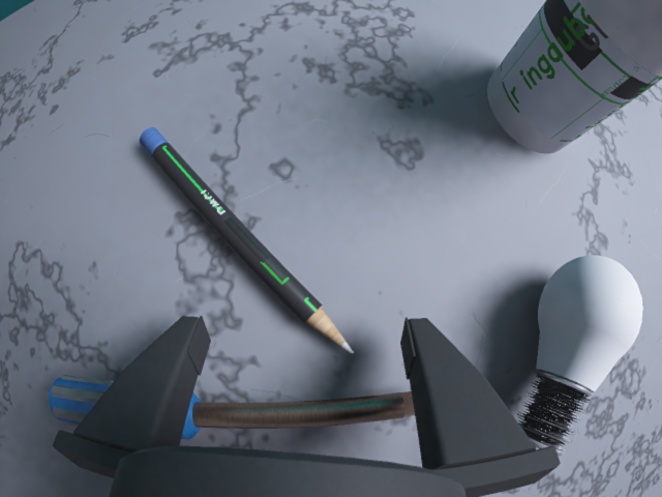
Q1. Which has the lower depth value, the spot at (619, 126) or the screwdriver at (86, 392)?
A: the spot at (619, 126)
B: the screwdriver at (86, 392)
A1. B: the screwdriver at (86, 392)

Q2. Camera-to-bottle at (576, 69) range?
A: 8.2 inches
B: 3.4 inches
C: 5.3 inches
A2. B: 3.4 inches

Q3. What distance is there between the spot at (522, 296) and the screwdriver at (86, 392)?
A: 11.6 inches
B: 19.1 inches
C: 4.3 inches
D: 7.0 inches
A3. D: 7.0 inches

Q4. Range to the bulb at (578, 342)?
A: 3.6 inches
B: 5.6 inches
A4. A: 3.6 inches

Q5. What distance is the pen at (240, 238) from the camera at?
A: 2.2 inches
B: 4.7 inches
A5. B: 4.7 inches

